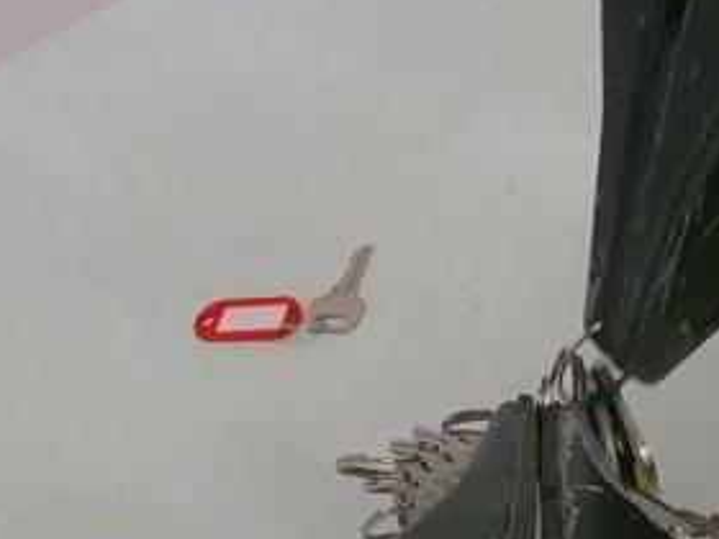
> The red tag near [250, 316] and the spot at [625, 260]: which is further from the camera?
the red tag near [250, 316]
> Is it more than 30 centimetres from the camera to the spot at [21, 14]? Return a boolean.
true
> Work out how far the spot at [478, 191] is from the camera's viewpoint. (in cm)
approximately 47.1 centimetres
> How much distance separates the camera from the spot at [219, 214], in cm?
approximately 51.1 centimetres
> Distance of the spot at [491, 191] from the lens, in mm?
approximately 469 millimetres
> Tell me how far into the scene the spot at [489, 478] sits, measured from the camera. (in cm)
approximately 11.0 centimetres
